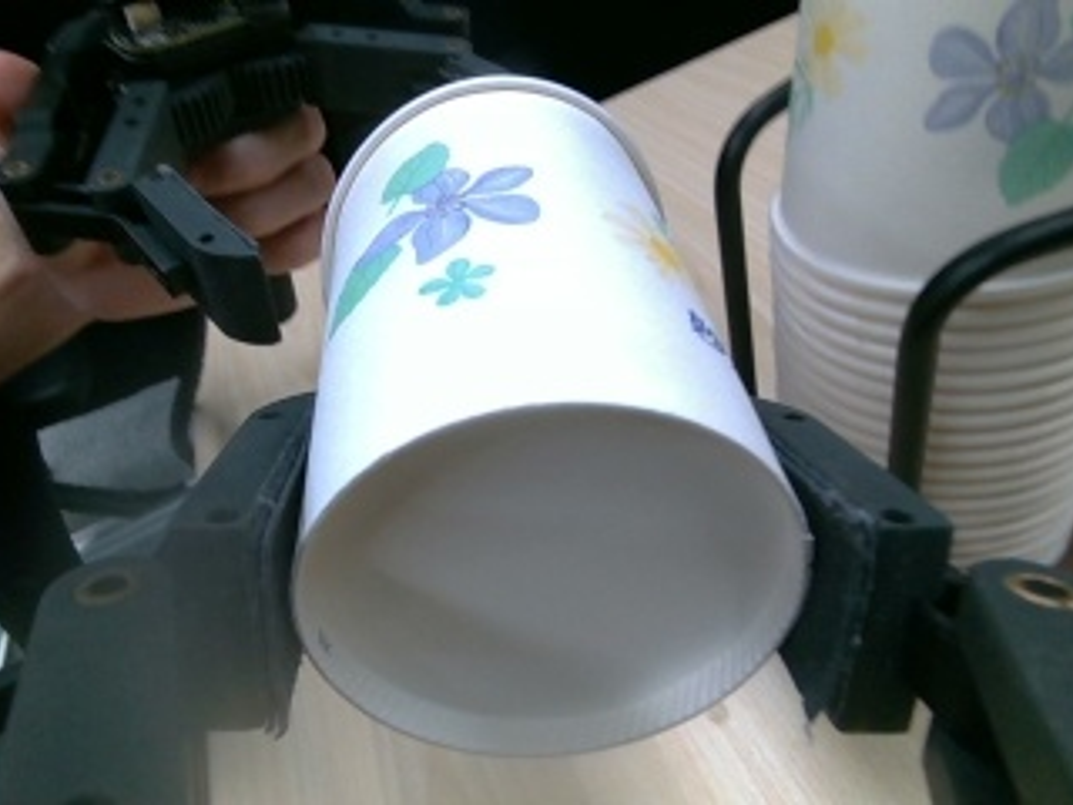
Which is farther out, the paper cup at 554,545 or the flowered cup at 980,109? flowered cup
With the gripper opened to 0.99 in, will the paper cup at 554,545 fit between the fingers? no
